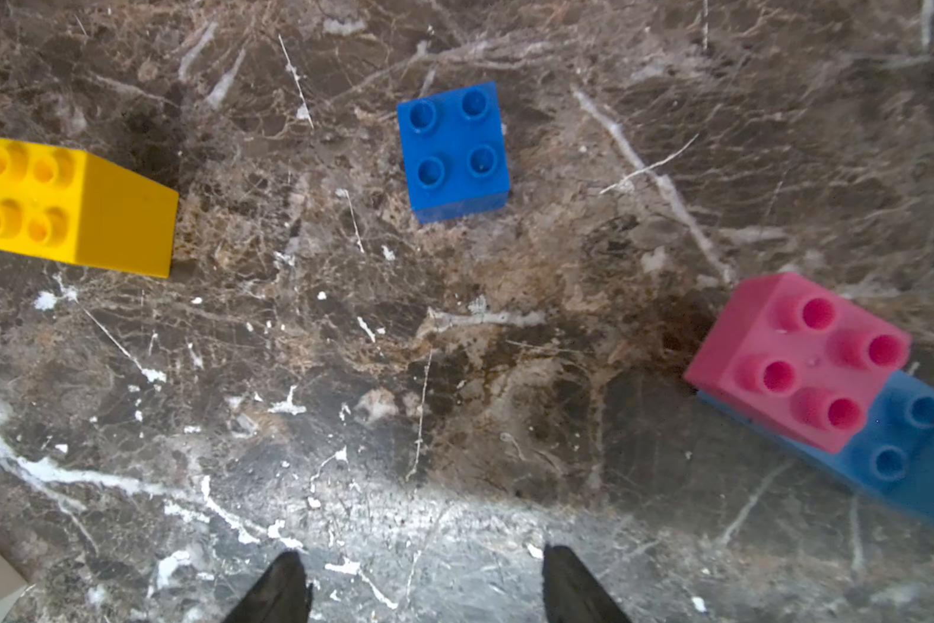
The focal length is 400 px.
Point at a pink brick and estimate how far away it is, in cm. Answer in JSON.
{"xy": [796, 356], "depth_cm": 9.9}
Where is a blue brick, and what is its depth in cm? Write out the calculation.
Location: (456, 168)
Edges: (404, 161), (504, 145)
Span in pixels = sqrt((504 - 404)^2 + (161 - 145)^2) = 101 px
Real span ≈ 3.1 cm
Distance = focal length * real span / span in pixels = 400 * 3.1 / 101 = 12.3 cm
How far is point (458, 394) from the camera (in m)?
0.147
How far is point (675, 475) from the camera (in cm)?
13.9
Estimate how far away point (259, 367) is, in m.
0.156
